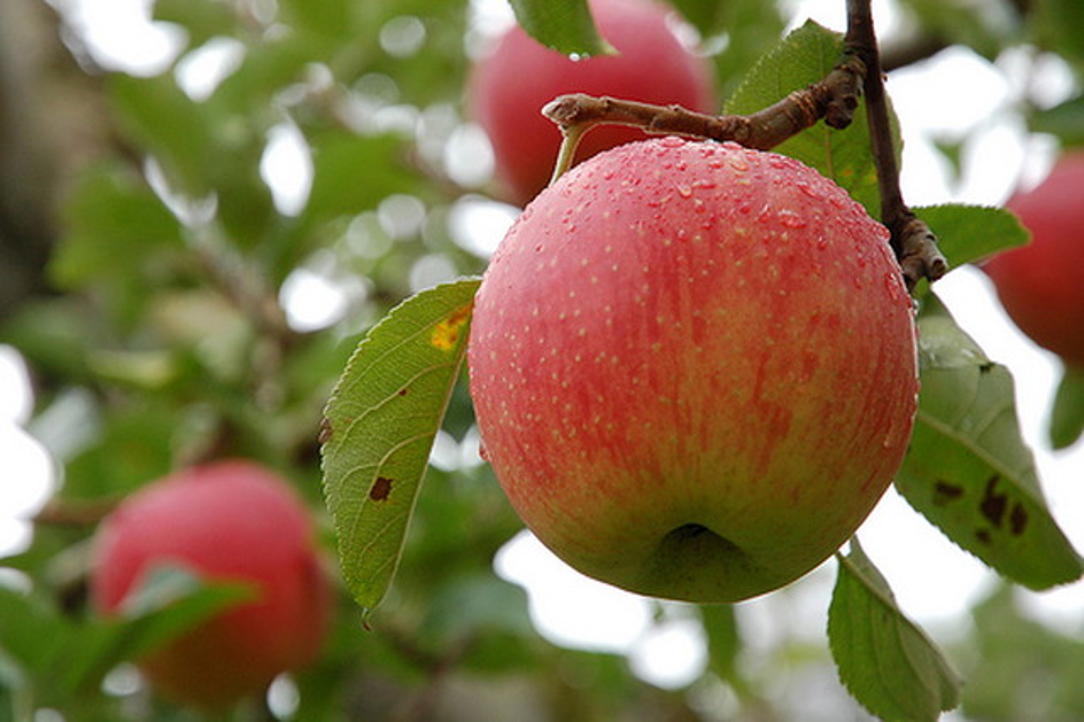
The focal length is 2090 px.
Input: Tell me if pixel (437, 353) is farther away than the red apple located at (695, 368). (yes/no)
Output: yes
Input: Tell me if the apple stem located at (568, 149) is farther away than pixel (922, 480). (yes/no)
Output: no
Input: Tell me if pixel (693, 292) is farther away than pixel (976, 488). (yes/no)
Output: no
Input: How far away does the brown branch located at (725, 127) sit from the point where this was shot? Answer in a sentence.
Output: Along the camera's viewing axis, the brown branch located at (725, 127) is 14.5 inches out.
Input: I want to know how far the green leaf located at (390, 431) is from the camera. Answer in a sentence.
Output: The camera sees the green leaf located at (390, 431) at a depth of 15.3 inches.
